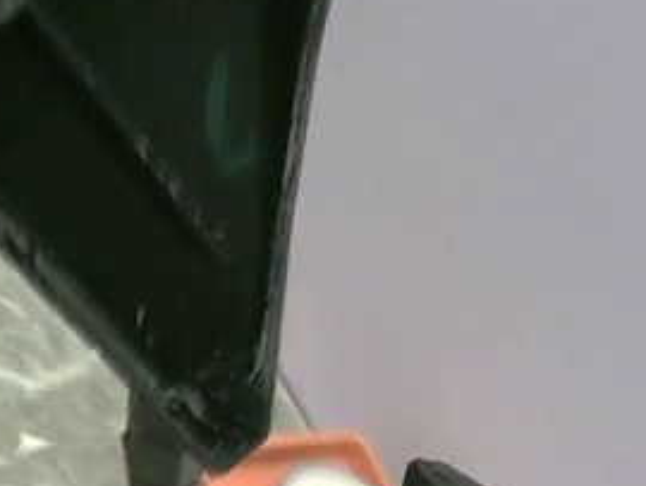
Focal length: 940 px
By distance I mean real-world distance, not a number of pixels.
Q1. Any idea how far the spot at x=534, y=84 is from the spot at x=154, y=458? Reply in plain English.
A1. approx 0.571 m

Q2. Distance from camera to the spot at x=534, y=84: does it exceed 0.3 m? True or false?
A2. true

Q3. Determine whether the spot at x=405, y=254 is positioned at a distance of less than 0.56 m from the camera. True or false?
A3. false

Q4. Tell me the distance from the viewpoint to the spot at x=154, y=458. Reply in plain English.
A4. Around 0.155 m.

